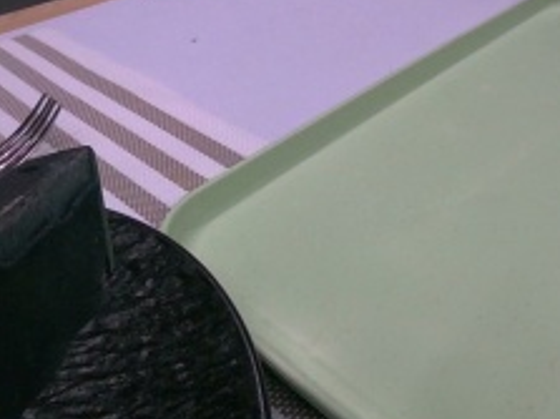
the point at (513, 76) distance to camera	302 millimetres
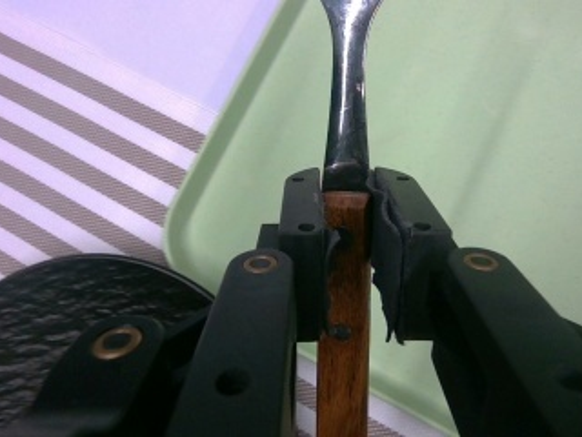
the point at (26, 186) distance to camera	241 millimetres
